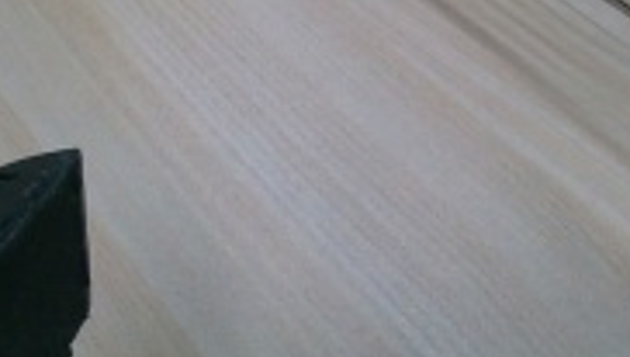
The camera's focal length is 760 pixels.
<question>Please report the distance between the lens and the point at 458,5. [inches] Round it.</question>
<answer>7 in.</answer>
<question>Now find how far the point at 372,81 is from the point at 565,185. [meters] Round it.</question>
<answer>0.05 m.</answer>
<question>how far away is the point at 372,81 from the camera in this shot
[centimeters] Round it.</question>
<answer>18 cm.</answer>
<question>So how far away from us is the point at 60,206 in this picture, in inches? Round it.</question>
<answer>3 in.</answer>
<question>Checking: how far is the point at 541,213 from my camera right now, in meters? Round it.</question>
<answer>0.16 m.</answer>
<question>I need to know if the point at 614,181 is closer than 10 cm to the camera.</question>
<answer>Nope.</answer>
